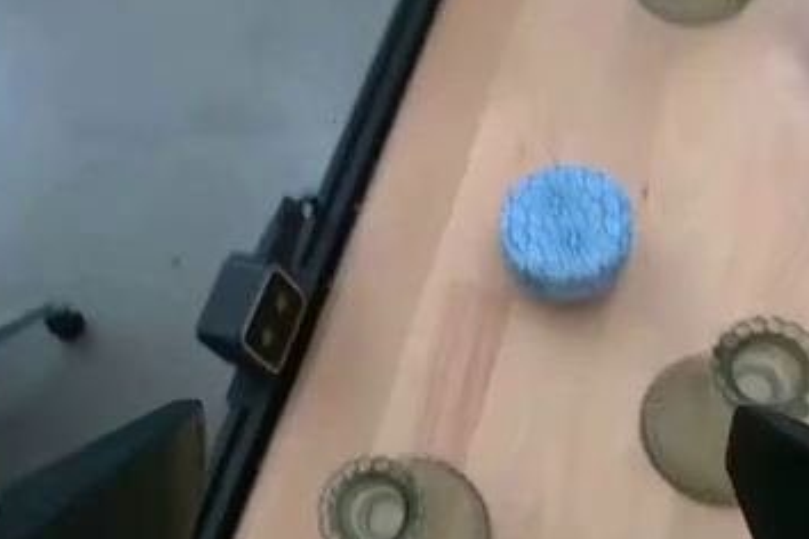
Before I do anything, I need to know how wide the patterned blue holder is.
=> 0.06 meters
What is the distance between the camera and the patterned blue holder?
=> 0.34 meters
